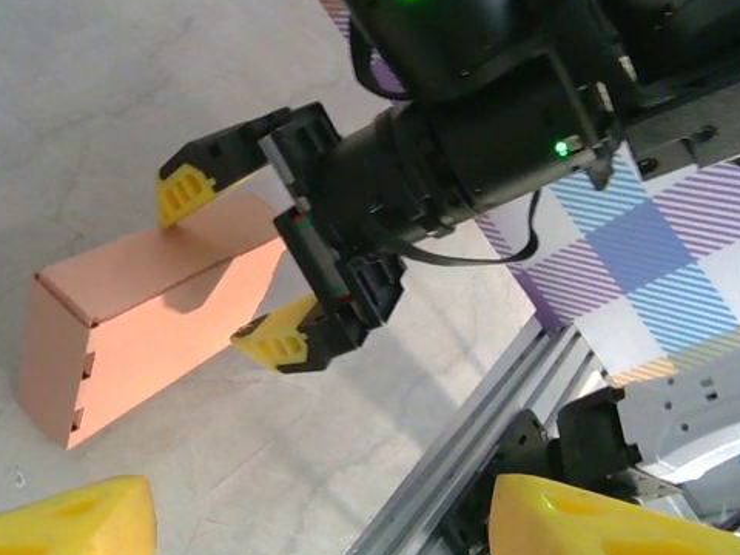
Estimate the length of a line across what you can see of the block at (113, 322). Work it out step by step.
Real size ≈ 16.6 cm
Edges: (18, 385), (270, 219)
Apparent size = √((270 - 18)² + (385 - 219)²) = 302 px
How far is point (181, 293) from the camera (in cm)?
30.4
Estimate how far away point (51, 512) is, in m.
0.077
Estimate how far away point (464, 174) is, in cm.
23.5
